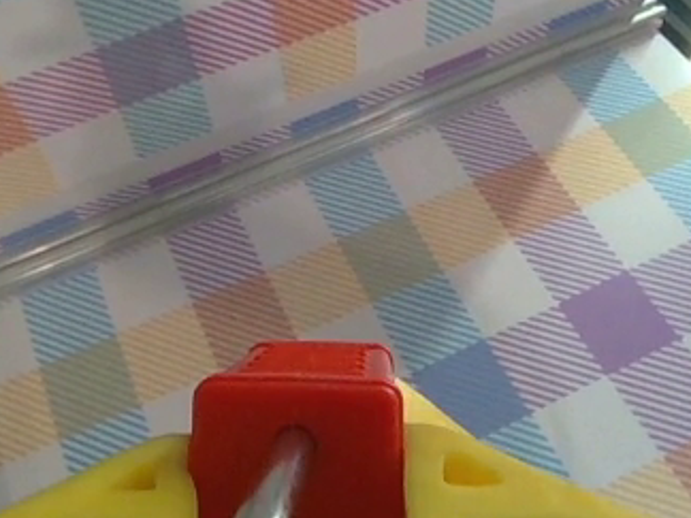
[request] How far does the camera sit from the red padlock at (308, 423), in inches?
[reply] 3.2 inches
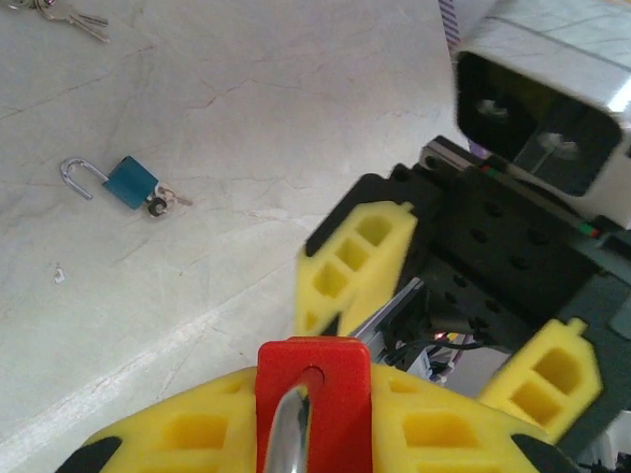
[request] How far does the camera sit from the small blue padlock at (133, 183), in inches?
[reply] 10.2 inches
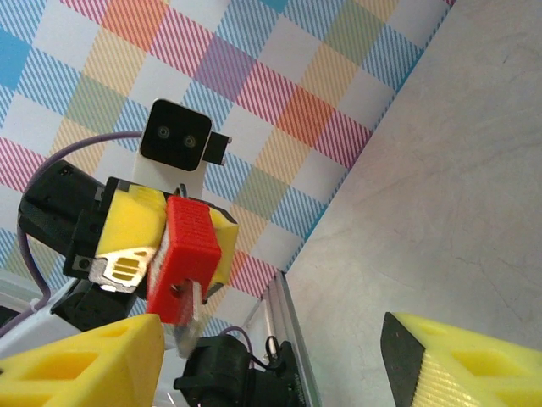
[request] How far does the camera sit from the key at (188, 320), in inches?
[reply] 4.7 inches
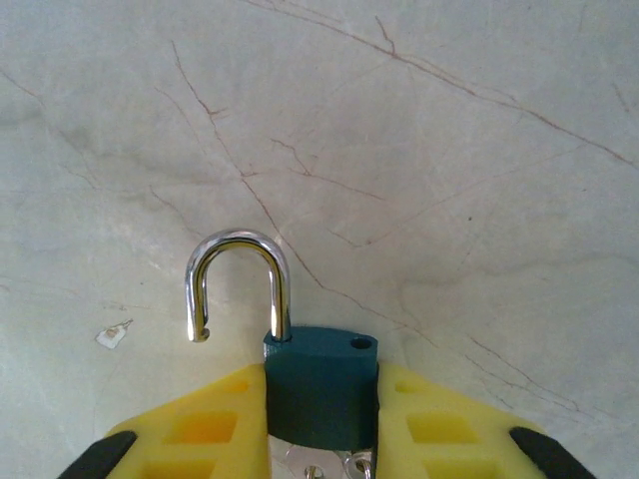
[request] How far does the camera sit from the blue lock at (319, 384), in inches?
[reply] 3.2 inches
